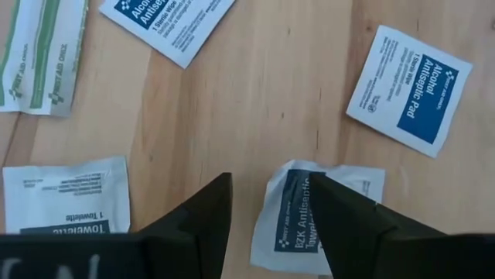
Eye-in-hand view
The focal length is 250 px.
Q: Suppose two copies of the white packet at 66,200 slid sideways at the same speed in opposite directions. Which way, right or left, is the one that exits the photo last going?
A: right
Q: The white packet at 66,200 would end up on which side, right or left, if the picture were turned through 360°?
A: left
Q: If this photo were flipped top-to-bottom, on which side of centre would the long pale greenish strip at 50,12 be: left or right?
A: left
